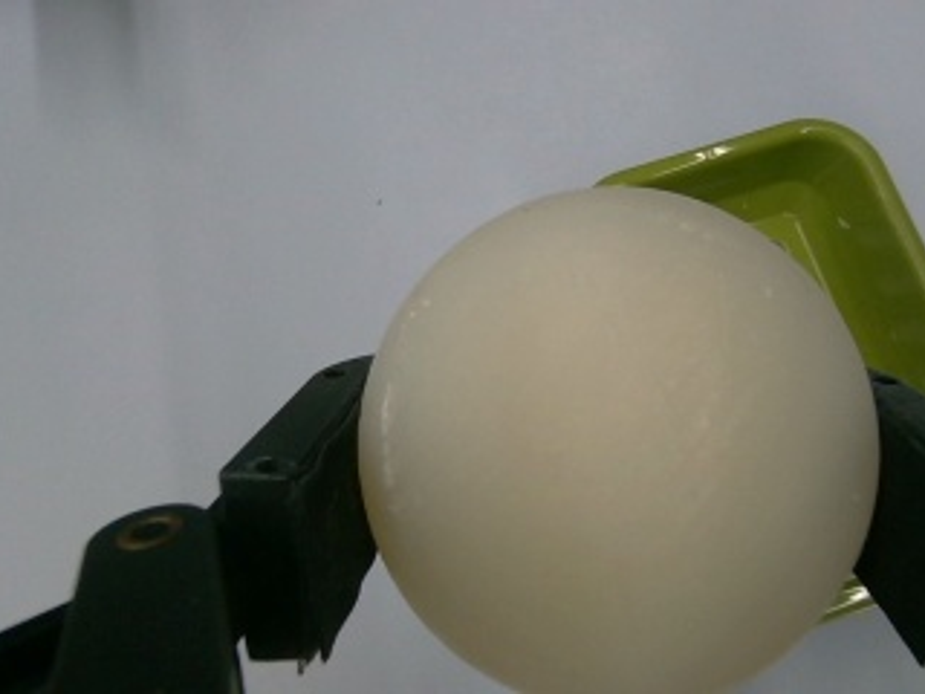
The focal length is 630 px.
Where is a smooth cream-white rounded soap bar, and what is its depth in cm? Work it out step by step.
Location: (620, 429)
Edge pixels: (362, 440), (874, 440)
Apparent size = 874 - 362 = 512 px
True size: about 6.4 cm
Depth = focal length * true size / apparent size = 630 * 6.4 / 512 = 7.9 cm
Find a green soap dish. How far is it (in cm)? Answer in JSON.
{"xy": [796, 177], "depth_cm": 19.5}
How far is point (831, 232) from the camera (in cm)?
19.5
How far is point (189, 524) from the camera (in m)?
0.067
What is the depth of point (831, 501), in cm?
7.6
